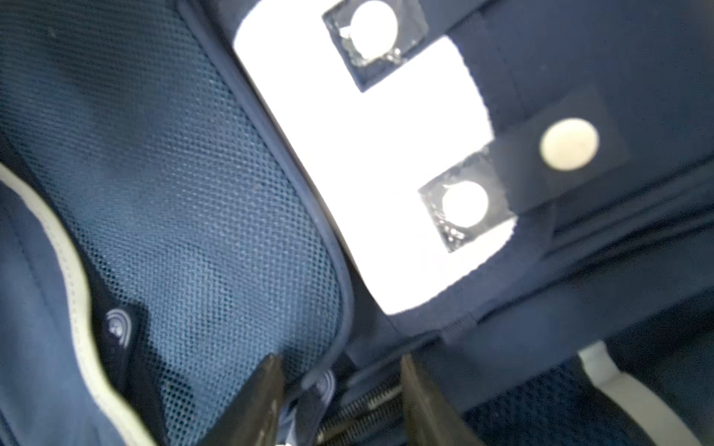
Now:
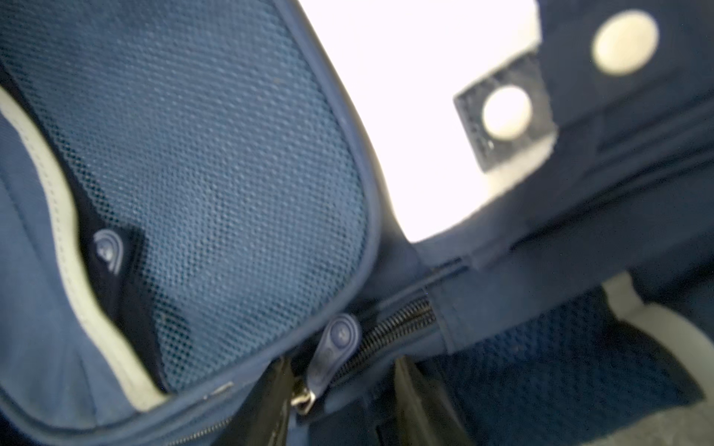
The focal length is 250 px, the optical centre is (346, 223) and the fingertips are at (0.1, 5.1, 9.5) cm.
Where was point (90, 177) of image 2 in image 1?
[101, 260]
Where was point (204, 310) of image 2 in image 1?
[203, 376]
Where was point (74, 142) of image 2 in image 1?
[88, 230]
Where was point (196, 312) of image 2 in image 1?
[197, 378]
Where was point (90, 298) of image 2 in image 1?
[101, 375]
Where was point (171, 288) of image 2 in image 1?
[173, 358]
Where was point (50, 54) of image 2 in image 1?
[68, 158]
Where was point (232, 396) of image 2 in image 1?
out of view
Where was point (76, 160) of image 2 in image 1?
[89, 244]
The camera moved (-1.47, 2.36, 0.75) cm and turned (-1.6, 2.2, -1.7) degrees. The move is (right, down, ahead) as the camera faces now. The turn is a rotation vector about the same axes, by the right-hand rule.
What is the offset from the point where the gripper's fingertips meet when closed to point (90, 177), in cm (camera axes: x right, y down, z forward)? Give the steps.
Match in image 1: (101, 260)
Lens distortion: small, but non-square pixels can throw off triangulation
Estimated depth ~ 8.8 cm
Right of the camera = (x - centre x) * depth / focal length = (90 - 346) * 8.8 / 250 = -9.0 cm
Down from the camera = (y - centre y) * depth / focal length = (177 - 223) * 8.8 / 250 = -1.6 cm
From the fingertips = (right, down, depth) - fingertips = (-9.0, -1.6, 8.8) - (0.1, 5.1, 9.5) = (-9.1, -6.7, -0.7) cm
Between the fingers? no
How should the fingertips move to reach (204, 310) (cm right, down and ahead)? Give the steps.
Match in image 1: (203, 376)
Lens distortion: small, but non-square pixels can throw off triangulation
Estimated depth ~ 9.0 cm
Right of the camera ~ -5.1 cm
Down from the camera ~ 2.9 cm
From the fingertips = (right, down, depth) - fingertips = (-5.1, 2.9, 9.0) - (0.1, 5.1, 9.5) = (-5.2, -2.2, -0.5) cm
Between the fingers? no
